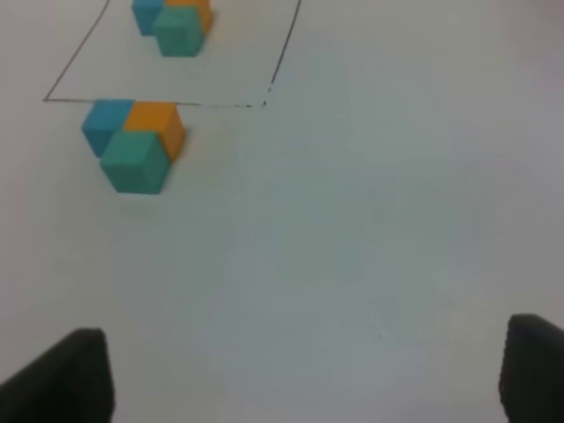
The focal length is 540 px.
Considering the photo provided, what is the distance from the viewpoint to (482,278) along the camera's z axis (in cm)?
39.3

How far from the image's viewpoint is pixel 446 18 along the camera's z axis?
59.8 cm

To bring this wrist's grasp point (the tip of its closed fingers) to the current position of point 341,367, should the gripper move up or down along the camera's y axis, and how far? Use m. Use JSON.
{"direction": "down", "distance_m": 0.075}

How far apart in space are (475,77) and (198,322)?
0.358 meters

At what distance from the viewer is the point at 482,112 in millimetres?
501

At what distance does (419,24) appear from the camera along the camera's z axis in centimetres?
59.7

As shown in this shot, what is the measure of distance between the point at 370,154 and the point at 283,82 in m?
0.137

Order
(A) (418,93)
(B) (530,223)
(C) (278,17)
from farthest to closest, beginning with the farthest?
(C) (278,17), (A) (418,93), (B) (530,223)

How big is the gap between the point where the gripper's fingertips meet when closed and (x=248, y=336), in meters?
0.270

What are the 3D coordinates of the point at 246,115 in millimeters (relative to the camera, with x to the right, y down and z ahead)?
(-37, -95, 531)

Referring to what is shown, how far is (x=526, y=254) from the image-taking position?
1.321ft

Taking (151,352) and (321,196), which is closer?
(151,352)

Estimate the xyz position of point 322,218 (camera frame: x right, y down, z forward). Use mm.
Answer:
(32, 6, 441)

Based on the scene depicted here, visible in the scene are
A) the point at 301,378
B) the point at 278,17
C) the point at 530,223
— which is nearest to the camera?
the point at 301,378

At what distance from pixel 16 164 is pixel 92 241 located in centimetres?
13.6

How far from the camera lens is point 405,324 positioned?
37.6 cm

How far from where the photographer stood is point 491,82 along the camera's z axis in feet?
1.724

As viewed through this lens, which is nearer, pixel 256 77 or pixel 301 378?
pixel 301 378

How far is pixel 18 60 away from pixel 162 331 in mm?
418

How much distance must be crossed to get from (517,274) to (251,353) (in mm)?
200

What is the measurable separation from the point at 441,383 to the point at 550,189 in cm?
19.4

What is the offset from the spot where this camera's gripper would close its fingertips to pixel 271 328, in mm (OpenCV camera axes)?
(-11, 53, 264)

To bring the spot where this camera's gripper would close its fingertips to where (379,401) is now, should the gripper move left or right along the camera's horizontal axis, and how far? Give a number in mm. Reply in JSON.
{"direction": "right", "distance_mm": 58}

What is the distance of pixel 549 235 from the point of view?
1.347 ft

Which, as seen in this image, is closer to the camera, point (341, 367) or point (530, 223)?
point (341, 367)

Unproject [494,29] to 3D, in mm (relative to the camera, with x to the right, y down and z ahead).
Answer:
(224, -195, 577)

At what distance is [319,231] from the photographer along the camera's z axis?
43.3 centimetres
